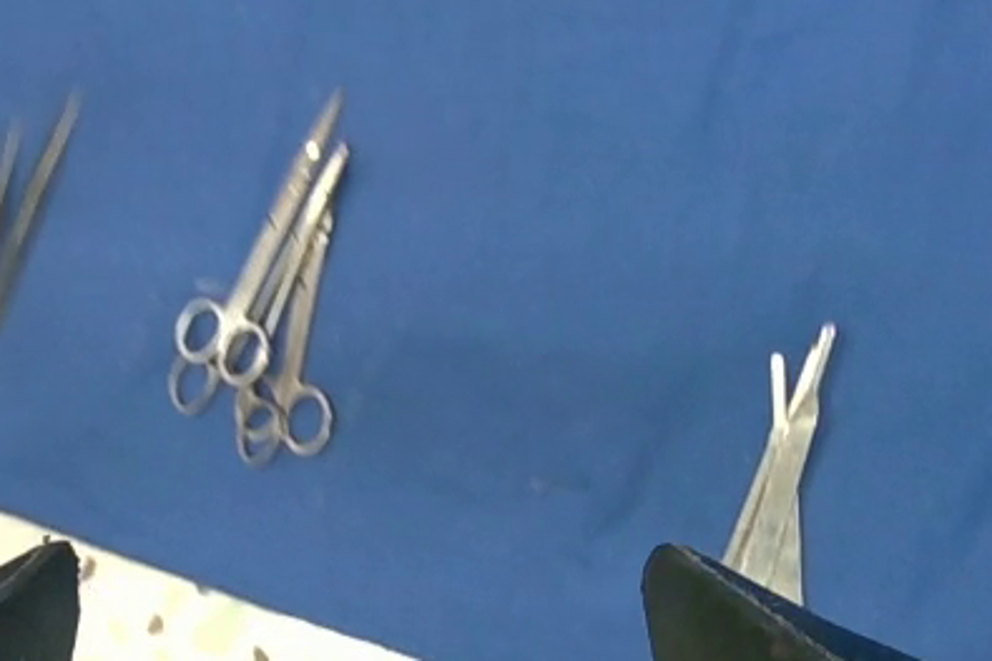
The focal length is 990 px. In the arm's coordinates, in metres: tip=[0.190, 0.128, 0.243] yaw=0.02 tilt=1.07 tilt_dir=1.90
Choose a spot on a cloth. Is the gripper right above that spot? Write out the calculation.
Cloth: pixel (832, 76)
Going straight down, the gripper lands at: (682, 564)
Offset right in the image ≈ 0.058 m
Offset up in the image ≈ 0.166 m
Image right, in the arm's axes = (cos(yaw), sin(yaw)) = (cos(0.02), sin(0.02)) = (1.000, 0.020)
Image up, in the arm's axes = (-sin(yaw), cos(yaw)) = (-0.020, 1.000)
Move = offset right · image right + offset up · image up = 0.058 · (1.000, 0.020) + 0.166 · (-0.020, 1.000) = (0.055, 0.167) m
New position = tip + move = (0.190, 0.128) + (0.055, 0.167) = (0.245, 0.295) m
Distance to move = √(0.055² + 0.167²) = 0.176 m
Lined up (within 0.02 m)? 0.176 ≥ 0.02, so no
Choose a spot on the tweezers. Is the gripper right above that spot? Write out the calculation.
Tweezers: pixel (764, 546)
Going straight down, the gripper lands at: (682, 564)
Offset right in the image ≈ 0.028 m
Offset up in the image ≈ 0.006 m
Image right, in the arm's axes = (cos(yaw), sin(yaw)) = (cos(0.02), sin(0.02)) = (1.000, 0.020)
Image up, in the arm's axes = (-sin(yaw), cos(yaw)) = (-0.020, 1.000)
Move = offset right · image right + offset up · image up = 0.028 · (1.000, 0.020) + 0.006 · (-0.020, 1.000) = (0.028, 0.007) m
New position = tip + move = (0.190, 0.128) + (0.028, 0.007) = (0.218, 0.135) m
Distance to move = √(0.028² + 0.007²) = 0.029 m
Lined up (within 0.02 m)? 0.029 ≥ 0.02, so no
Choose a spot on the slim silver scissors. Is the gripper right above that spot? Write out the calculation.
Slim silver scissors: pixel (217, 333)
Going straight down, the gripper lands at: (682, 564)
Offset right in the image ≈ -0.199 m
Offset up in the image ≈ 0.104 m
Image right, in the arm's axes = (cos(yaw), sin(yaw)) = (cos(0.02), sin(0.02)) = (1.000, 0.020)
Image up, in the arm's axes = (-sin(yaw), cos(yaw)) = (-0.020, 1.000)
Move = offset right · image right + offset up · image up = -0.199 · (1.000, 0.020) + 0.104 · (-0.020, 1.000) = (-0.201, 0.100) m
New position = tip + move = (0.190, 0.128) + (-0.201, 0.100) = (-0.011, 0.228) m
Distance to move = √((-0.201)² + 0.100²) = 0.225 m
Lined up (within 0.02 m)? 0.225 ≥ 0.02, so no
